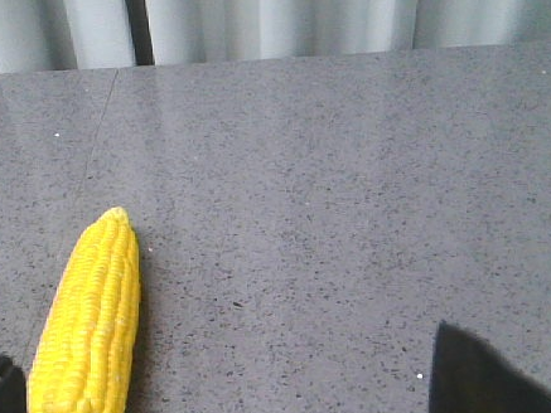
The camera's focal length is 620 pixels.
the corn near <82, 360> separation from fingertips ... 19 cm
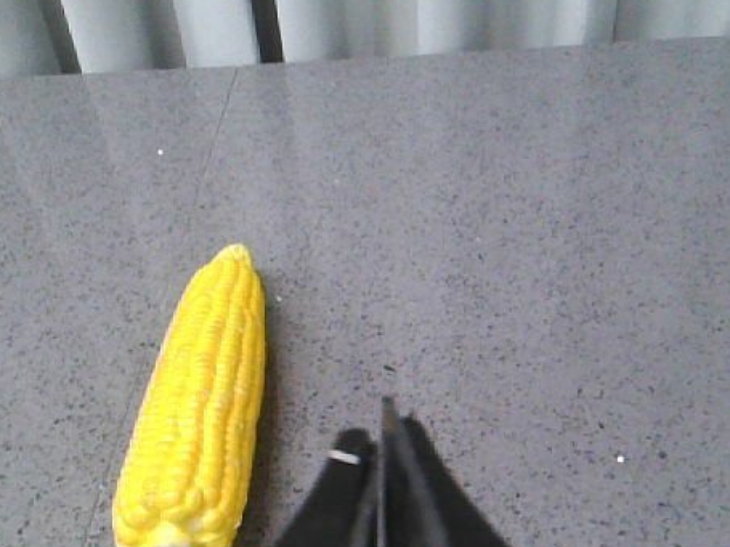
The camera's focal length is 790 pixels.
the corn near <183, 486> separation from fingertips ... 18 cm
